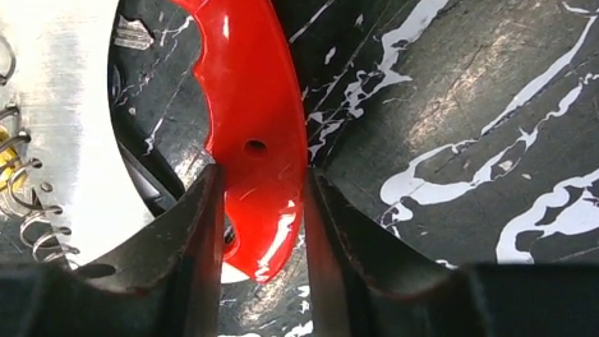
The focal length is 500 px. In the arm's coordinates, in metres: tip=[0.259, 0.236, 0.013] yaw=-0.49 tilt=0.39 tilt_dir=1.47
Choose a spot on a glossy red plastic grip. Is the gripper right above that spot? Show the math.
Glossy red plastic grip: at (244, 69)
Going straight down, the gripper lands at: (264, 175)
Gap right in the image: about -0.003 m
Gap up in the image: about 0.036 m
Image right, in the arm's axes = (cos(yaw), sin(yaw)) = (cos(-0.49), sin(-0.49)) = (0.882, -0.471)
Image up, in the arm's axes = (-sin(yaw), cos(yaw)) = (0.471, 0.882)
Move = gap right * image right + gap up * image up = -0.003 * (0.882, -0.471) + 0.036 * (0.471, 0.882) = (0.014, 0.033) m
Goal = tip + move = (0.259, 0.236) + (0.014, 0.033) = (0.273, 0.269) m
Distance to move = sqrt(0.014^2 + 0.033^2) = 0.036 m
Lined up (within 0.02 m)? 0.036 >= 0.02, so no
